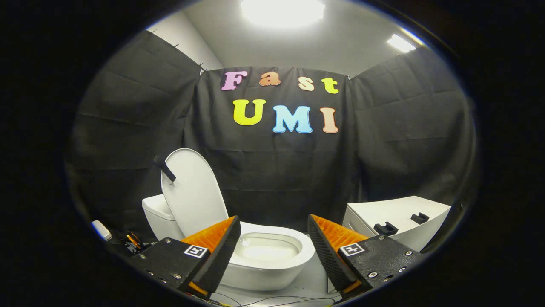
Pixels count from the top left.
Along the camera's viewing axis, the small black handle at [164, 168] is 326 mm out.
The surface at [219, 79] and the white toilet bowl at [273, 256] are 1676 mm apart.
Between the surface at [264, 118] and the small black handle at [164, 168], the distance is 1010 mm.
